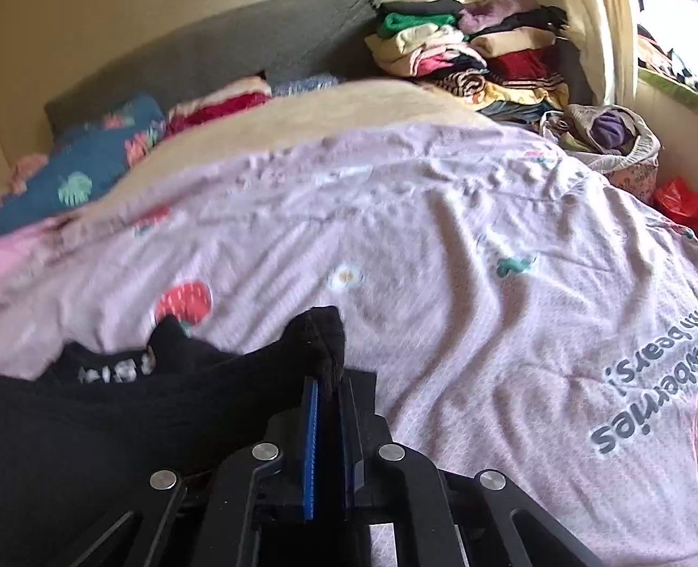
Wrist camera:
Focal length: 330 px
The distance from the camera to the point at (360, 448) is 3.0 inches.
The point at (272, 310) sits 9.7 inches from the camera.
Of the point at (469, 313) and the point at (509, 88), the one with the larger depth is the point at (509, 88).
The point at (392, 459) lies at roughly 2.8 inches from the camera.
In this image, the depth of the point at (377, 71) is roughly 59.8 inches.
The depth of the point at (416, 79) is 48.2 inches.
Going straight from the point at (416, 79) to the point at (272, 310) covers 54.9 inches.
